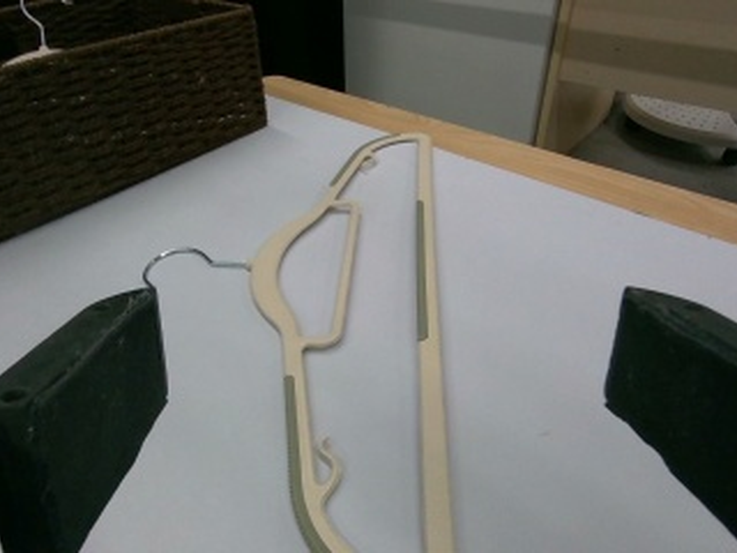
> What distance separates point x=399, y=510 from the camera?
Around 22.3cm.
> What depth does the camera see point x=459, y=213 at?
Estimated at 40.0cm.
> Point x=72, y=107: more than 18cm from the lens or not?
yes
> Guess how far point x=517, y=473 is from the lens.
It's about 23.5cm away.
> Point x=563, y=238 to point x=703, y=236, how far?
They're about 9.6cm apart.
> Is point x=12, y=316 more than 14cm from where the picture was taken?
yes
